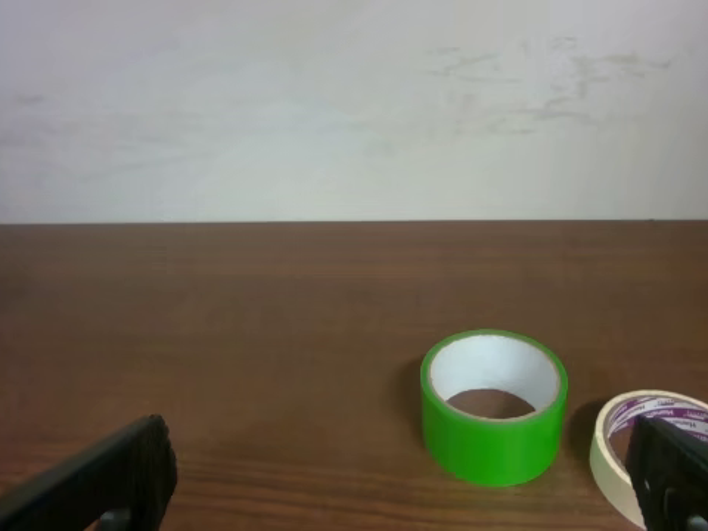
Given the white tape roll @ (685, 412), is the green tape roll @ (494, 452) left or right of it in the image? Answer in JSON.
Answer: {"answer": "left"}
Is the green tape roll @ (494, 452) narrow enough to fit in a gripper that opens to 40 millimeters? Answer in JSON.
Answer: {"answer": false}
